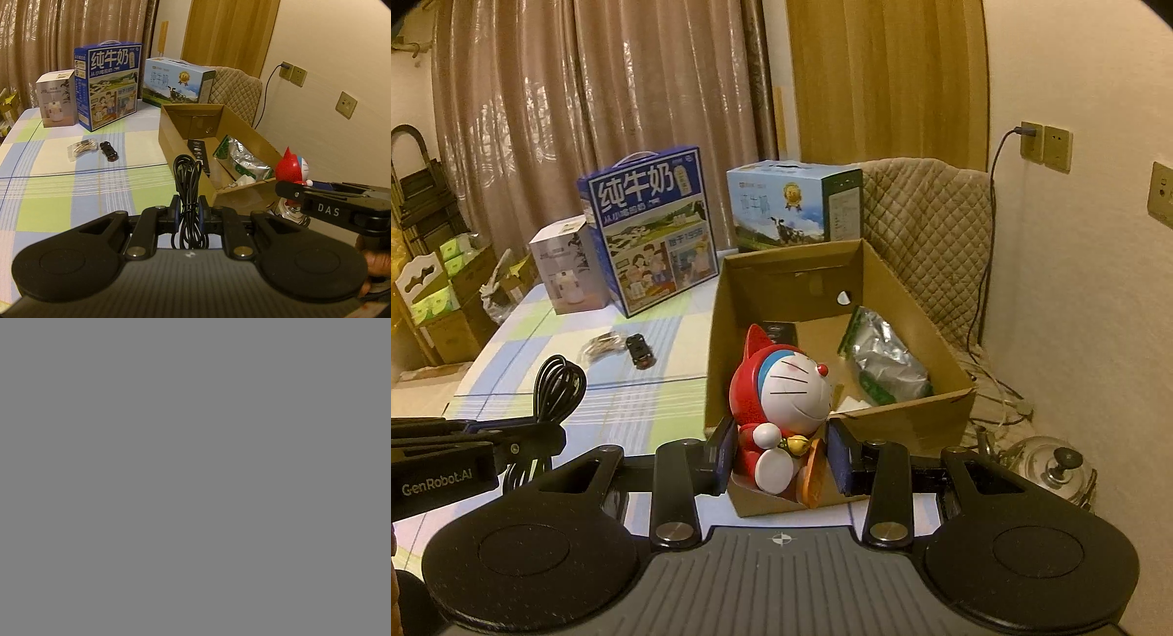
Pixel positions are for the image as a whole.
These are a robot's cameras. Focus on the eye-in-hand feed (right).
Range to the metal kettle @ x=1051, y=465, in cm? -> 44.6 cm.
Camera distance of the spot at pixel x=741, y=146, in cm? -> 142.0 cm.
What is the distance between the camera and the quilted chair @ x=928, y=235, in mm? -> 828 mm.
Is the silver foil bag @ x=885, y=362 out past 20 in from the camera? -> No.
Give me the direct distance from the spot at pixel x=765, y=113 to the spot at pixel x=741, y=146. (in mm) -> 183 mm.
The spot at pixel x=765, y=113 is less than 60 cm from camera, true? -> No.
